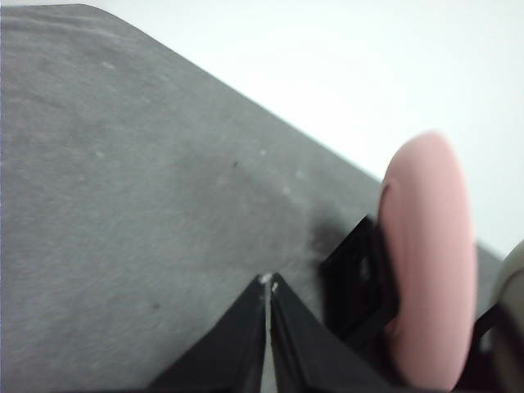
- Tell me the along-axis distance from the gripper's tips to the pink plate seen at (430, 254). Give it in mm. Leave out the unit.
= 94
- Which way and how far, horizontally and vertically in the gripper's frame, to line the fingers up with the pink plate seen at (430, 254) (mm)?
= right 97 / down 40
